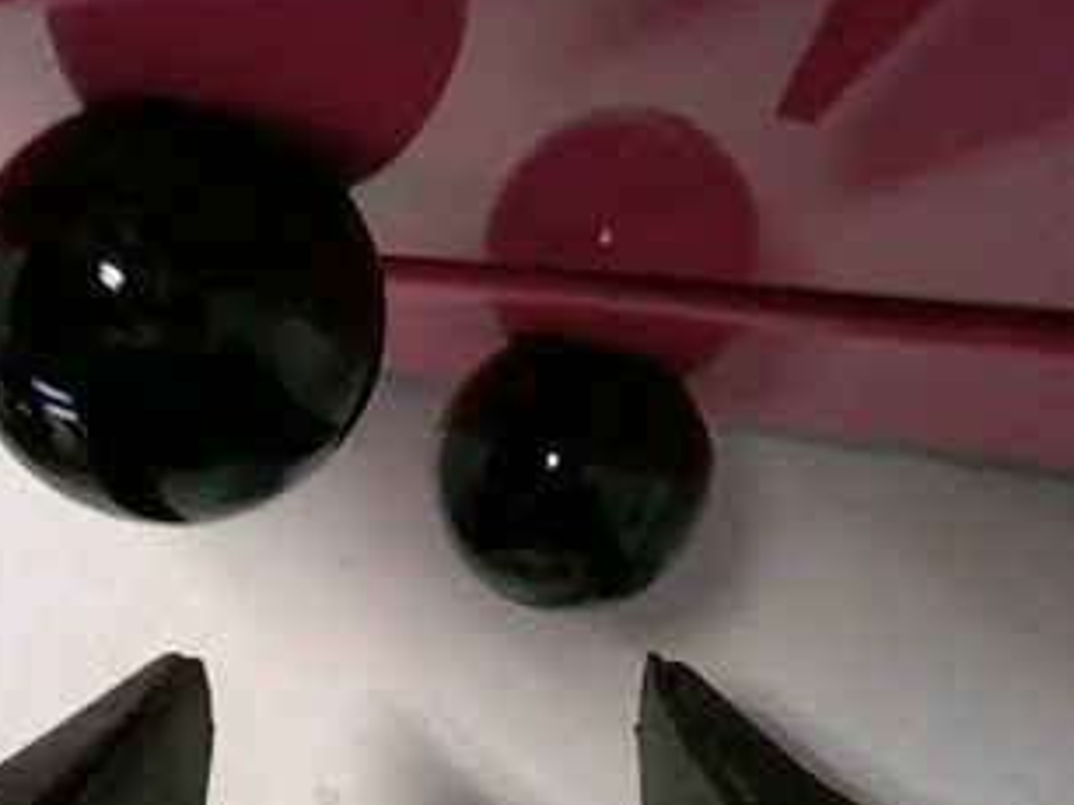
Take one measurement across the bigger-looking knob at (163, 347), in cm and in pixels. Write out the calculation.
Real span: about 2.9 cm
Edges: (140, 516), (198, 108)
Span in the image = sqrt((198 - 140)^2 + (516 - 108)^2) = 412 px
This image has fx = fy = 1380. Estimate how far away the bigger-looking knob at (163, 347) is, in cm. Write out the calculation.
Distance = focal length * real span / span in the image = 1380 * 2.9 / 412 = 9.7 cm
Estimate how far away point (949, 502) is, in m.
0.16
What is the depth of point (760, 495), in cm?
17.3
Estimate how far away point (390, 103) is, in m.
0.09
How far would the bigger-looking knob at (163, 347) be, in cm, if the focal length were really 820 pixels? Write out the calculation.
Distance = focal length * real span / span in the image = 820 * 2.9 / 412 = 5.8 cm
